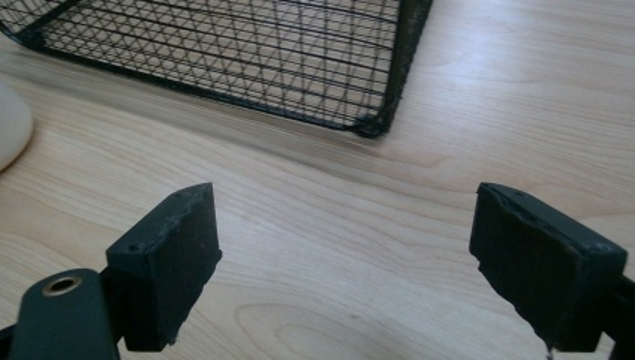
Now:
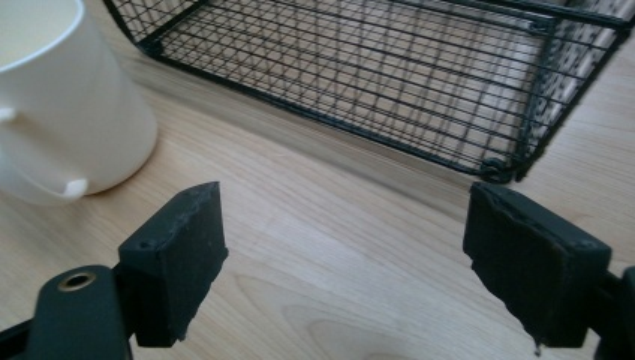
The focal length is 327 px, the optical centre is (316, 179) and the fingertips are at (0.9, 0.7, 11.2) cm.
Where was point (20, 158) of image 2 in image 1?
out of view
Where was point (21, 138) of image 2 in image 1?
out of view
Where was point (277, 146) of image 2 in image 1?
[162, 125]
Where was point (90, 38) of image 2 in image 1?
out of view
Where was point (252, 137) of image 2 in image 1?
[136, 119]
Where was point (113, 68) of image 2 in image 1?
out of view
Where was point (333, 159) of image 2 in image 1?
[216, 132]
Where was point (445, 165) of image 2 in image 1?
[326, 126]
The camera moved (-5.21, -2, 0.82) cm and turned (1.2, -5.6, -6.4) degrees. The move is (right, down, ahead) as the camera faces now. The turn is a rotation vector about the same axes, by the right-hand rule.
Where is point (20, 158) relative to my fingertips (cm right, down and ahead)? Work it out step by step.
In image 1: out of view, so can't triangulate
Depth ≈ 15.7 cm
Right of the camera ≈ -14.4 cm
Down from the camera ≈ -1.0 cm
Offset = (right, down, depth) - fingertips = (-14.4, -1.0, 15.7) - (0.9, 0.7, 11.2) = (-15.3, -1.7, 4.5) cm
If I closed now, would that point be between the fingertips? no
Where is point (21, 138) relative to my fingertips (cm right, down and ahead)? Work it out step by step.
In image 1: out of view, so can't triangulate
Depth ≈ 15.3 cm
Right of the camera ≈ -14.0 cm
Down from the camera ≈ -1.9 cm
Offset = (right, down, depth) - fingertips = (-14.0, -1.9, 15.3) - (0.9, 0.7, 11.2) = (-14.9, -2.6, 4.1) cm
If I closed now, would that point be between the fingertips? no
